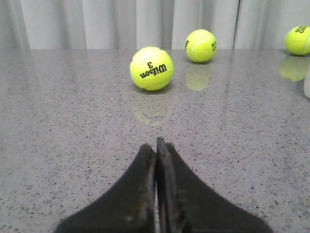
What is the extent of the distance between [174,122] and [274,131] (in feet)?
0.373

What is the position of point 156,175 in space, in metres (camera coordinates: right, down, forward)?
(0.000, 0.032, 0.111)

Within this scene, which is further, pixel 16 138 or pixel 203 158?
pixel 16 138

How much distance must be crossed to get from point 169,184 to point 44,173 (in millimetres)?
177

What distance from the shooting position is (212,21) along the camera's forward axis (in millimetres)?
615

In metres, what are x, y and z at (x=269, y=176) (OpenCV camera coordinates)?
(0.099, 0.061, 0.208)

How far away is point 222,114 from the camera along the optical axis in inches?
12.16

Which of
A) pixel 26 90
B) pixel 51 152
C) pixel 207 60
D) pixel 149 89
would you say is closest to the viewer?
pixel 51 152

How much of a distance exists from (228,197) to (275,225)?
36 mm

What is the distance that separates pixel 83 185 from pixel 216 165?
12.0cm

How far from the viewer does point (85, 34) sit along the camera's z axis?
0.633 meters

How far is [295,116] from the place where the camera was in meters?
0.301

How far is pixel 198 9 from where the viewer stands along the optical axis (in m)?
0.598

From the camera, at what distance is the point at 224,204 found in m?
0.068

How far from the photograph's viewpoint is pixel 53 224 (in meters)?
0.171

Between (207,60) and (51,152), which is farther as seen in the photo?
(207,60)

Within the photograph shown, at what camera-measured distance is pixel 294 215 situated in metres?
0.173

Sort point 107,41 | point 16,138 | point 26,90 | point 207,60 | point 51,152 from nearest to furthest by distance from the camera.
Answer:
point 51,152 → point 16,138 → point 26,90 → point 207,60 → point 107,41

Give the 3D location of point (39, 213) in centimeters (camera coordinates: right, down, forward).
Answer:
(-8.8, 8.1, 18.1)

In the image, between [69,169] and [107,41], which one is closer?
[69,169]

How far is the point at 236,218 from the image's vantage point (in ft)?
0.198

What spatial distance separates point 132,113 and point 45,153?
0.385ft

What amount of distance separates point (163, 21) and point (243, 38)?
214 millimetres
